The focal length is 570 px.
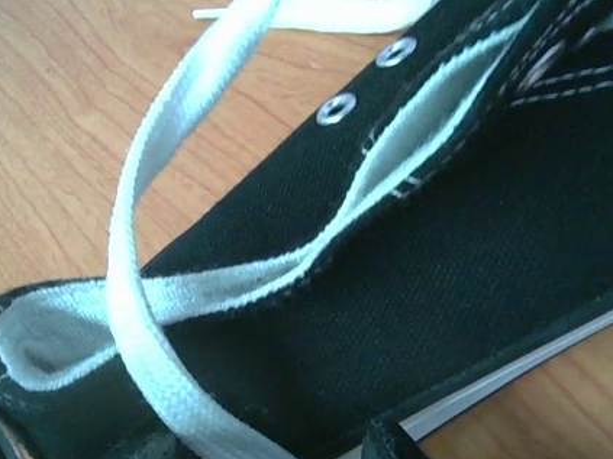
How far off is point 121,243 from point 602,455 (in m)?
0.10

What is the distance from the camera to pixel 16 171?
20.3 cm

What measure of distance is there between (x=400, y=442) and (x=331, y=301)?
27 millimetres

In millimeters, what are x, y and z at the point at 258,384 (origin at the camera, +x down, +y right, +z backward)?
(27, -8, -99)

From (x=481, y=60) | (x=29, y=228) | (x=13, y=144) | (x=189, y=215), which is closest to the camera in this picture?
(x=481, y=60)

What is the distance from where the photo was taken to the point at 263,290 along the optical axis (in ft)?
0.32

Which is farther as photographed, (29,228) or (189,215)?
(29,228)

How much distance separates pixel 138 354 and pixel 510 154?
7.1 centimetres

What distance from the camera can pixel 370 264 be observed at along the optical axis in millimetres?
100

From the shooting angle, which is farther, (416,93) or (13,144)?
(13,144)

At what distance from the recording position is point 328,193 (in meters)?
0.11

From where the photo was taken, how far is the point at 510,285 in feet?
0.32

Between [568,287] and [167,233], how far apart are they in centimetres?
11.1

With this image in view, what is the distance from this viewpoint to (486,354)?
0.10 metres

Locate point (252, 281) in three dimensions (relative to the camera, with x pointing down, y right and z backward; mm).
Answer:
(9, -10, -101)

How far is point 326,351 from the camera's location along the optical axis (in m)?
0.10

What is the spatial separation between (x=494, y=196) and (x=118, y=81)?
15.3 cm

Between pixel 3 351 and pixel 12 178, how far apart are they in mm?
132

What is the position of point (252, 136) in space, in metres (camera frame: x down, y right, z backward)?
(-0.028, -0.016, -0.171)

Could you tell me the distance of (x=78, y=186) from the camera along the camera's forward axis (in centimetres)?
18.9

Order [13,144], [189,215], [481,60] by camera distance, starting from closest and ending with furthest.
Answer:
[481,60]
[189,215]
[13,144]

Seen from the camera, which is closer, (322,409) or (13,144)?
(322,409)

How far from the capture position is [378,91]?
0.376 feet
